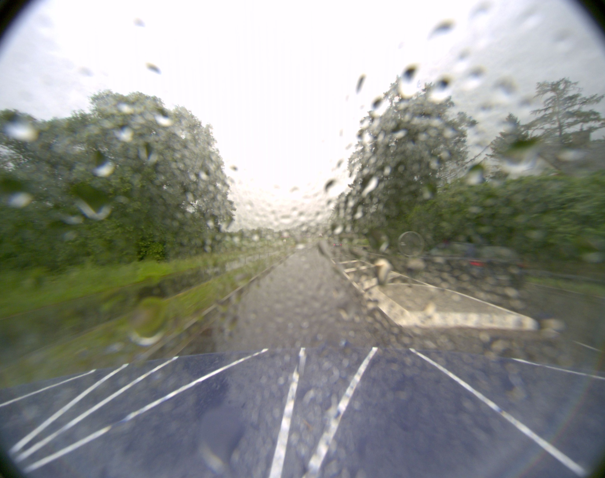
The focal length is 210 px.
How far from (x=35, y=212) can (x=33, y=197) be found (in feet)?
18.1

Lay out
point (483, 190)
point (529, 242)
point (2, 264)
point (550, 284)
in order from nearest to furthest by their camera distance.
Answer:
point (550, 284), point (529, 242), point (483, 190), point (2, 264)

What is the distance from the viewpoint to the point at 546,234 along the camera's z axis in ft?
29.1

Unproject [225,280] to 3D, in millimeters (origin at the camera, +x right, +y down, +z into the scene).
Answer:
(-3003, 1496, 8140)

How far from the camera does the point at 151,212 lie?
69.4 ft

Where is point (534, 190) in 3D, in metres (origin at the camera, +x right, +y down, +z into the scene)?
(10.17, -2.25, 9.34)

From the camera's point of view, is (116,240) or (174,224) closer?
(116,240)

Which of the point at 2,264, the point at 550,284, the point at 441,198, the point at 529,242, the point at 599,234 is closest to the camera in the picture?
the point at 550,284

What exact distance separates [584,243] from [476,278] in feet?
19.2

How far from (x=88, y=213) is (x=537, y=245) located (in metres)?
31.2

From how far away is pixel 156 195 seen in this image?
2076 centimetres

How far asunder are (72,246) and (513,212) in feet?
101

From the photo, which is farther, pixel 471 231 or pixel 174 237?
pixel 174 237

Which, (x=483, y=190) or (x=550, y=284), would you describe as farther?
(x=483, y=190)

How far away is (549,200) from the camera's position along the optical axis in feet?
29.9

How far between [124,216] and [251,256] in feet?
40.2

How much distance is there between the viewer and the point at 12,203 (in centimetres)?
1958

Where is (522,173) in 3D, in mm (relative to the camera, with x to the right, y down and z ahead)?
(17625, -5436, 17093)

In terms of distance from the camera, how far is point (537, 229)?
9.18m

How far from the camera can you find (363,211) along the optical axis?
3605cm

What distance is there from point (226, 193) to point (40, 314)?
83.3 ft

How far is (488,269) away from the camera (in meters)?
5.67

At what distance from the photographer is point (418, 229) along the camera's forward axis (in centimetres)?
1914
